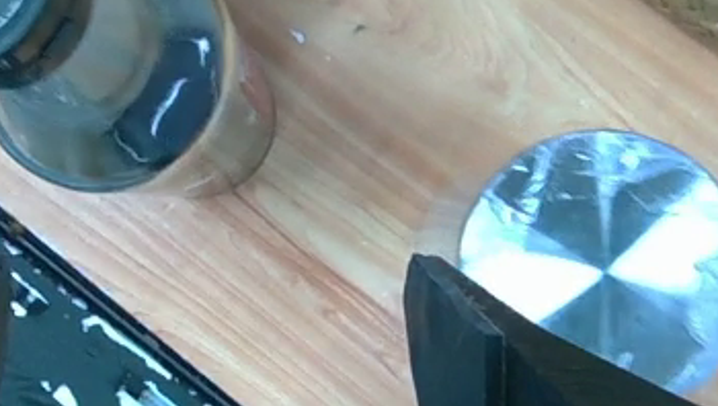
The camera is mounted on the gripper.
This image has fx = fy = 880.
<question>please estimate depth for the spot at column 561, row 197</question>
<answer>0.219 m from the camera.</answer>
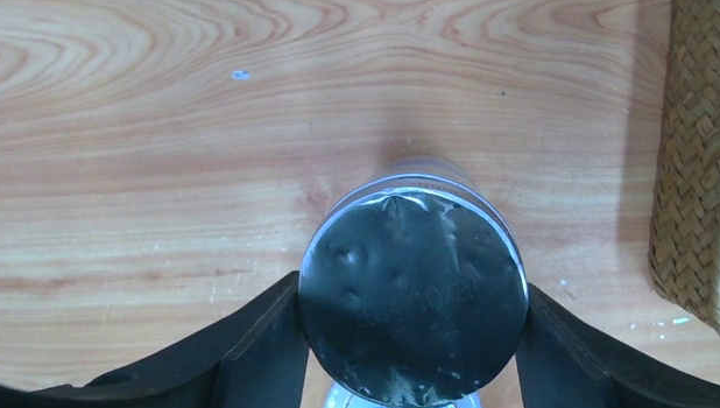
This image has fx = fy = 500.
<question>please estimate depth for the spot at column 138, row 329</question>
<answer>0.300 m from the camera.</answer>
